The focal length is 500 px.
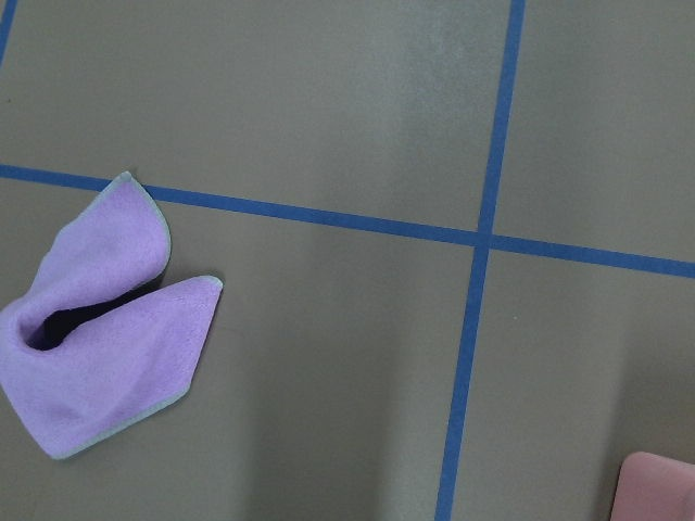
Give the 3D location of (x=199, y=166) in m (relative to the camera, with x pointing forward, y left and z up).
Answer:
(0.370, 0.110, 0.068)

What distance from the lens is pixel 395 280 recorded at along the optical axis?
343mm

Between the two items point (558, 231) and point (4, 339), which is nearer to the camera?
point (4, 339)

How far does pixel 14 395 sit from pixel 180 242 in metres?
0.153

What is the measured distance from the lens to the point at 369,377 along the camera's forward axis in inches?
13.31

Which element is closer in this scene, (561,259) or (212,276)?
(561,259)

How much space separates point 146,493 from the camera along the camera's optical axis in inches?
13.68

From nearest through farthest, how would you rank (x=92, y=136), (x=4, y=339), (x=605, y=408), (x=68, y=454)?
(x=4, y=339), (x=605, y=408), (x=68, y=454), (x=92, y=136)

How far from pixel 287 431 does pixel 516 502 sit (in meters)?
0.154

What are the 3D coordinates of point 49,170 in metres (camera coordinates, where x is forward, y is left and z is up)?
(0.384, 0.229, 0.067)

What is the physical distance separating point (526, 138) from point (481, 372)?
6.37 inches

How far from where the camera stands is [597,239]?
0.331 meters

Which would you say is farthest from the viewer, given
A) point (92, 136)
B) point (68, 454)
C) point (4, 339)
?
point (92, 136)

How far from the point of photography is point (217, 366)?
1.153 feet

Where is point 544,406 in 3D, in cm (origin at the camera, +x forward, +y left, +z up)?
(32.3, -12.6, -9.5)

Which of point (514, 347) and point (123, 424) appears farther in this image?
point (123, 424)

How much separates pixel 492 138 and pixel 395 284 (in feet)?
0.398

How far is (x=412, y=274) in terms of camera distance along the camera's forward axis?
0.343 meters

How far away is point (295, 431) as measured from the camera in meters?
0.340

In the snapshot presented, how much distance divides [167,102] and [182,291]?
149 millimetres

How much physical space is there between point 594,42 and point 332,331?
26.9cm

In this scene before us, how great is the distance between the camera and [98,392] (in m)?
0.316

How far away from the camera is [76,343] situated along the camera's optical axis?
0.290m
